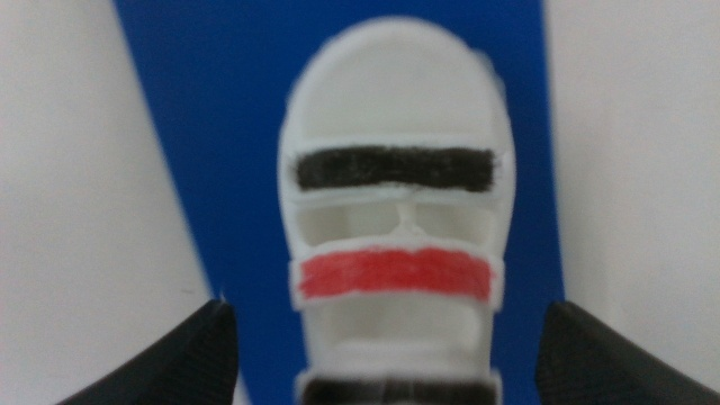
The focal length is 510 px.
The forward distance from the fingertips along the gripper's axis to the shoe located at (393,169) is 0.8 cm.
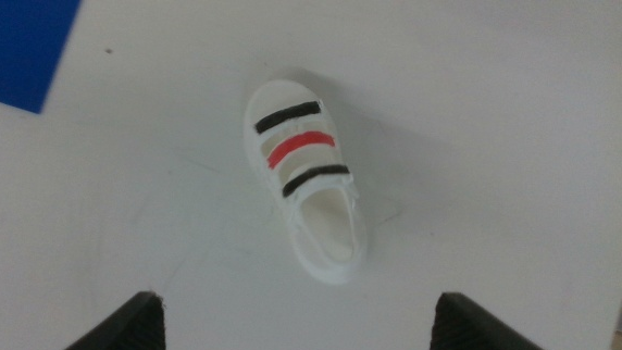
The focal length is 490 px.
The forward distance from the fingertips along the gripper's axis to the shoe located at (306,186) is 15.6 cm.
